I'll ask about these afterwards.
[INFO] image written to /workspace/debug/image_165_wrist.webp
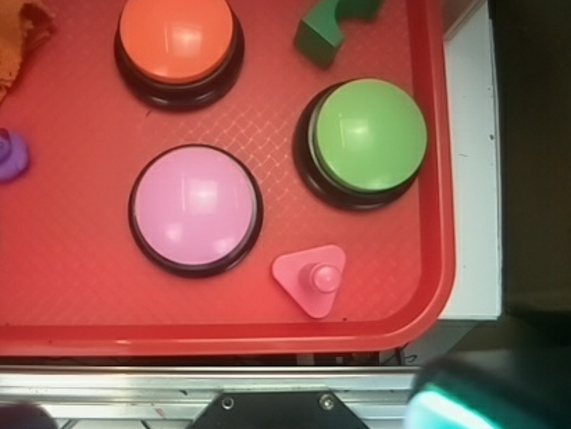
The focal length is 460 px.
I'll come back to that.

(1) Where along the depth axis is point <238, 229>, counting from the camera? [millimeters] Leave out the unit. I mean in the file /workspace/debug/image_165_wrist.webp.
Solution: 270
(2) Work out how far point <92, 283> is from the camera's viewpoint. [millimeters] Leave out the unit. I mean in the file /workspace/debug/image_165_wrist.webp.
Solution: 281
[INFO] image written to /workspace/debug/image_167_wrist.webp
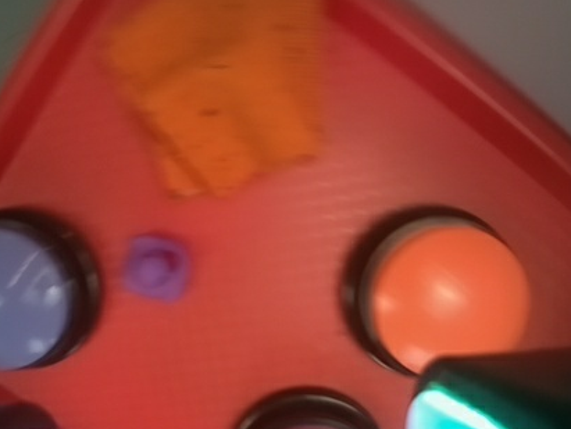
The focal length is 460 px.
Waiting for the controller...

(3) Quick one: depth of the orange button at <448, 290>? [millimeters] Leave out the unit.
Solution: 201
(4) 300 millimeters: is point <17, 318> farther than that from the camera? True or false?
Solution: False
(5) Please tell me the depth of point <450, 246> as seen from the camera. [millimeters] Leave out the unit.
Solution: 202
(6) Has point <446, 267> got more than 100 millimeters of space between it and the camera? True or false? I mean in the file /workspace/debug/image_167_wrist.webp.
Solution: True
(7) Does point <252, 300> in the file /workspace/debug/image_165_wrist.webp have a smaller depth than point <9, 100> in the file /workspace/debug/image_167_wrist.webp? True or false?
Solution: False
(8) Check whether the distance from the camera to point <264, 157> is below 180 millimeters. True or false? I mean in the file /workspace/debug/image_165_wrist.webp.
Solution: False
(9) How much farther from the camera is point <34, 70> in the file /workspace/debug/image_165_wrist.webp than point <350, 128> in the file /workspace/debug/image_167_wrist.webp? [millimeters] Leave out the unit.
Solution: 70
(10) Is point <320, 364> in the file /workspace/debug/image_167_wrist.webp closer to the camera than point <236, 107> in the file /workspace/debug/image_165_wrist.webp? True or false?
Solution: True
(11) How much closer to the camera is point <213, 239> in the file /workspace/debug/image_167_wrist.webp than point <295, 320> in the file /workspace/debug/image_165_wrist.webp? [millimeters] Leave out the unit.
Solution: 68
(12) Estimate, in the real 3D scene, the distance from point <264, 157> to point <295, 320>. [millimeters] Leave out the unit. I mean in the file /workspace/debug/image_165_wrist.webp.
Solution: 109
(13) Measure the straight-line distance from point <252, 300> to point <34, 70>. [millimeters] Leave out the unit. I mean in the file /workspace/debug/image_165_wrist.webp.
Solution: 214
